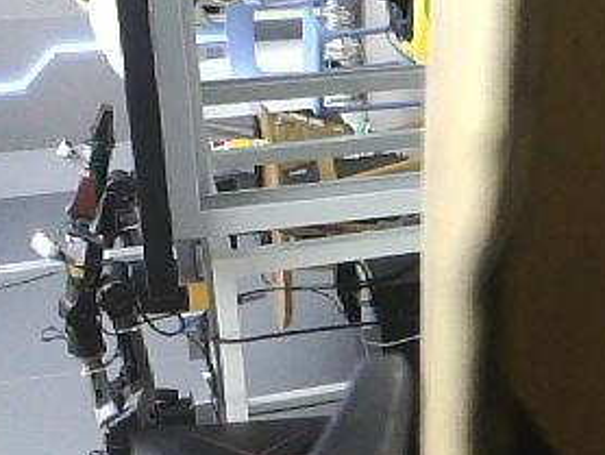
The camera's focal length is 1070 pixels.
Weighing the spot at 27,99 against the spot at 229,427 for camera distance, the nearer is the spot at 229,427.
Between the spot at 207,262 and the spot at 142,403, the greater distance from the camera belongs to the spot at 142,403.
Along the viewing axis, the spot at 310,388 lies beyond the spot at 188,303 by 0.8 m.
